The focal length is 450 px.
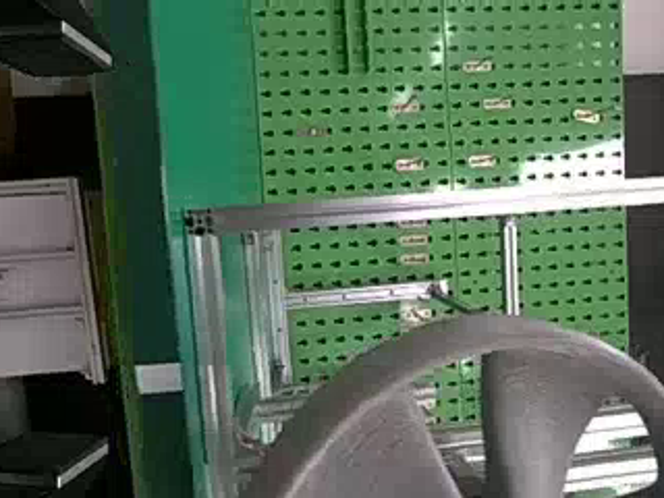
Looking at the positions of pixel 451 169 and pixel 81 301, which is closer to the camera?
pixel 81 301

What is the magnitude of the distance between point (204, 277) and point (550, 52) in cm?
123.8

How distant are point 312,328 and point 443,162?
22.05 inches

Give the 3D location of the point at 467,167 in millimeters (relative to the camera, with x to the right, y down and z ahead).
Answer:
(363, -219, 1196)

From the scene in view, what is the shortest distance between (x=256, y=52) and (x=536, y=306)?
100.6 cm

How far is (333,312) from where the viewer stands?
1186 millimetres

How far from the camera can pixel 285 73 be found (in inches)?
45.05

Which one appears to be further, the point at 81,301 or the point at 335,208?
the point at 81,301

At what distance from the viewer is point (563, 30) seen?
120.2 centimetres

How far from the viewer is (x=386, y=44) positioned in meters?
1.16

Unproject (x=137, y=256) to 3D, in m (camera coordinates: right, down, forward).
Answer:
(-0.124, 0.005, 0.287)

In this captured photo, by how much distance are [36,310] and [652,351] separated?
1591 mm

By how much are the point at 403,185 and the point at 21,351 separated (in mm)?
908

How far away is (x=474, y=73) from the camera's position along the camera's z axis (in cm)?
118.6

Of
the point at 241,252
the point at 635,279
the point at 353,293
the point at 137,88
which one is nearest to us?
the point at 137,88

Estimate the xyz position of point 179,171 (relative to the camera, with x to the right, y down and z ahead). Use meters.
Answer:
(-0.110, -0.056, 0.324)

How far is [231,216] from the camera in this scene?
1.073 feet

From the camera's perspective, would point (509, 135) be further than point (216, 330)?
Yes

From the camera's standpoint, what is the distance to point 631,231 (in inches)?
50.90

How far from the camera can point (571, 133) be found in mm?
1217

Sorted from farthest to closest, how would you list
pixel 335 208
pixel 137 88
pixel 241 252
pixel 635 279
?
pixel 635 279 > pixel 241 252 > pixel 335 208 > pixel 137 88

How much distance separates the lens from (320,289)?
1.18 meters

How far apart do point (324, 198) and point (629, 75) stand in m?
0.95
